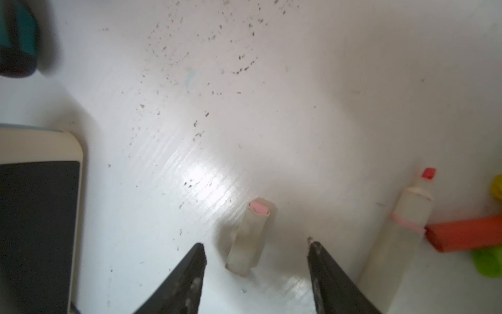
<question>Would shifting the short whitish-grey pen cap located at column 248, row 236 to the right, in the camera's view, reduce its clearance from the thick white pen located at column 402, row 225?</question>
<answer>yes</answer>
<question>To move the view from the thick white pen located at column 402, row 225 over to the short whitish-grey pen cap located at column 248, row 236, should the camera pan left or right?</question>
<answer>left</answer>
